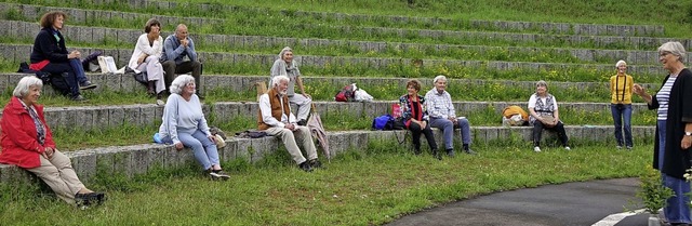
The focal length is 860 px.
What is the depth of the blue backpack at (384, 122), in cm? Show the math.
Opposite edges: (372, 122), (393, 122)
Physical size ≈ 32.2 cm
Apparent size = 393 - 372 = 21 px
Depth = focal length × physical size / apparent size = 860 × 32.2 / 21 = 1318.7 cm
